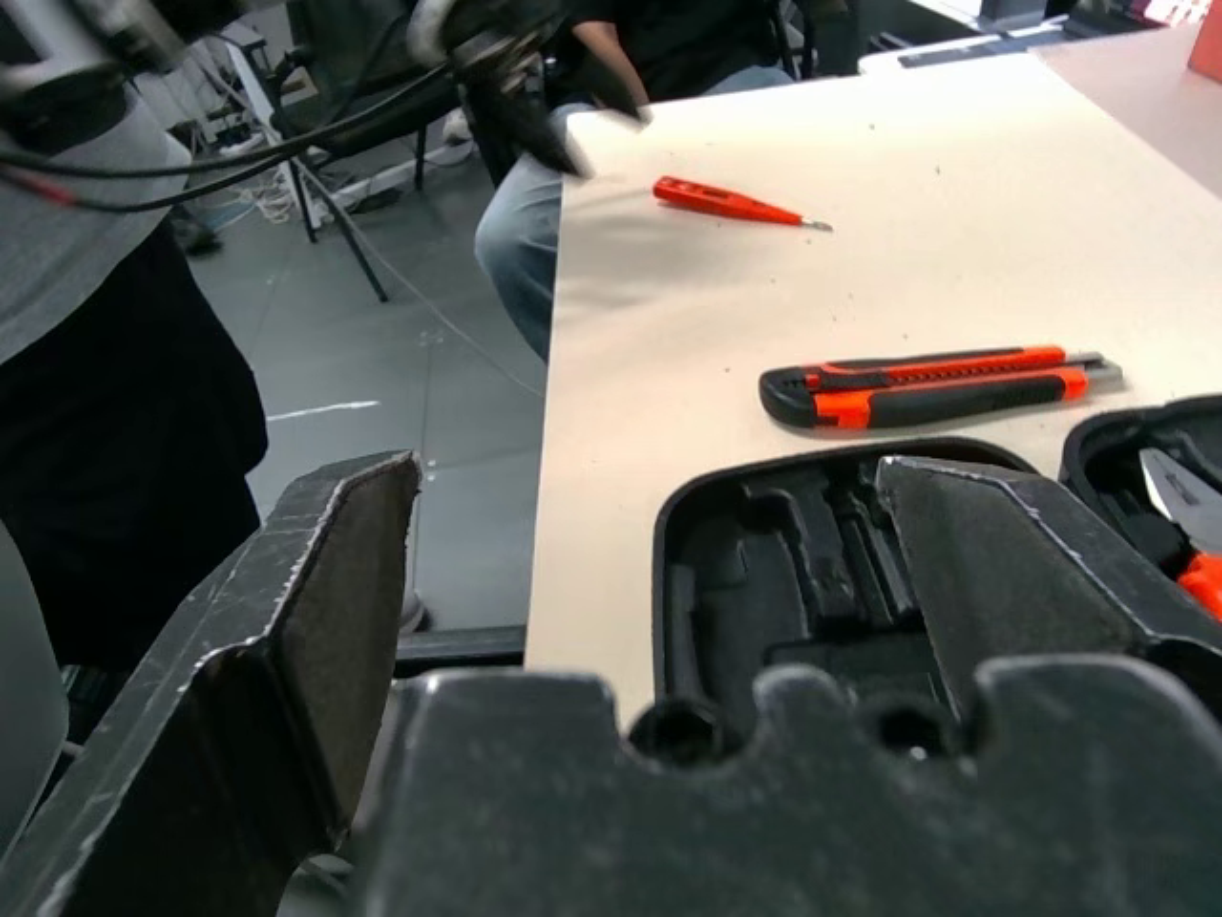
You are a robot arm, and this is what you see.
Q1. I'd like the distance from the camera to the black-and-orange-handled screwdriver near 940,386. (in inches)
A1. Approximately 12.6 in.

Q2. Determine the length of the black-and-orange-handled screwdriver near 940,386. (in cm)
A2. Approximately 14.9 cm.

